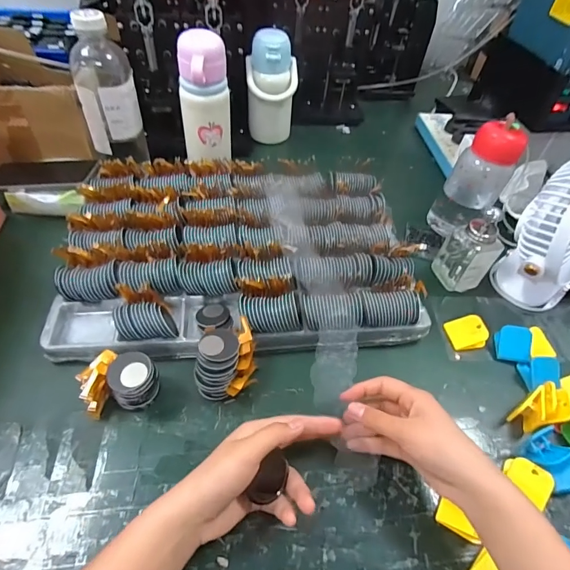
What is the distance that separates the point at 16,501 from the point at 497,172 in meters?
0.672

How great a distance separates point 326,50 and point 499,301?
0.606 metres

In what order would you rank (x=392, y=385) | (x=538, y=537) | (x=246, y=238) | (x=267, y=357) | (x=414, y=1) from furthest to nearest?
(x=414, y=1)
(x=246, y=238)
(x=267, y=357)
(x=392, y=385)
(x=538, y=537)

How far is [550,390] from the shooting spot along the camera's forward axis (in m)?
0.394

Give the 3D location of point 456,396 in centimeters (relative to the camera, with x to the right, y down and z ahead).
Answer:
(19.6, 12.7, 42.7)

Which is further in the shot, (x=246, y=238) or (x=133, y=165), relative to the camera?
(x=133, y=165)

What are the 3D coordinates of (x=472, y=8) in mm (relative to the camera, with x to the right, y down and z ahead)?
(419, -619, 835)

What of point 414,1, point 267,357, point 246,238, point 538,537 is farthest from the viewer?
point 414,1

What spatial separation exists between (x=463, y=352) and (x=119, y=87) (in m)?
0.589

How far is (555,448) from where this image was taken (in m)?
0.367

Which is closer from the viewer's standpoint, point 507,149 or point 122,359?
point 122,359

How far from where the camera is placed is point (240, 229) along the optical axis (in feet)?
1.641

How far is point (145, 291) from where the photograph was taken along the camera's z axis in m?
0.429

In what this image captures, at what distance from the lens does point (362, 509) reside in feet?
1.136

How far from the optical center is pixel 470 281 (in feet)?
1.691

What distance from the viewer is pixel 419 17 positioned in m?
0.788

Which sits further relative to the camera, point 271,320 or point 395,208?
point 395,208

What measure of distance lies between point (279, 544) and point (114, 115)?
574 mm

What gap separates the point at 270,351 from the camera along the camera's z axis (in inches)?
16.84

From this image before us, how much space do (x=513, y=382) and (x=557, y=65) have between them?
43.4cm

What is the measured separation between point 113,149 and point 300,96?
41.0 centimetres

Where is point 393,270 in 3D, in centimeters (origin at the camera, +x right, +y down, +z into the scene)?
(13.8, -1.8, 47.3)

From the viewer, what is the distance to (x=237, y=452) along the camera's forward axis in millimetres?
289
